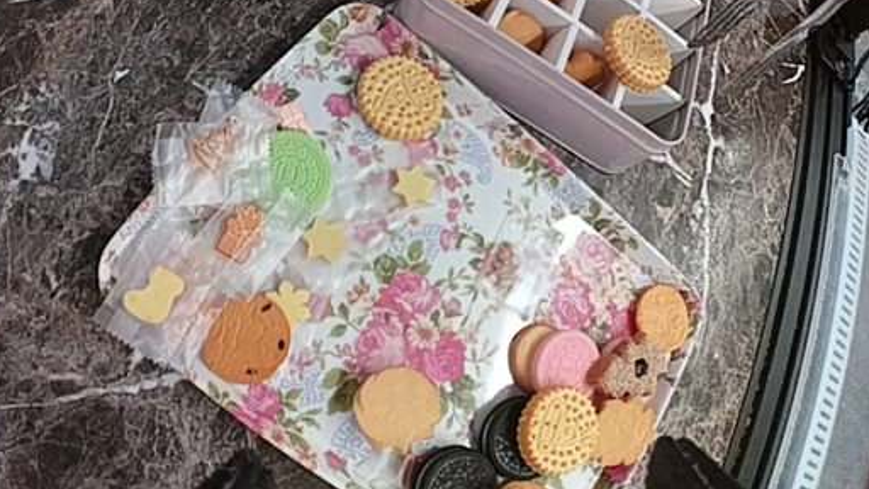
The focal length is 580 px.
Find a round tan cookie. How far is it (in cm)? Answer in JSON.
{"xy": [401, 97], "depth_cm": 31.0}
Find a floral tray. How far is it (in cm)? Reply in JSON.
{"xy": [513, 247], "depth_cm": 31.9}
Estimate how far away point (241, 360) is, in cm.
24.5
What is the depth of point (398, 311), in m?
0.286
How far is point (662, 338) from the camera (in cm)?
33.2
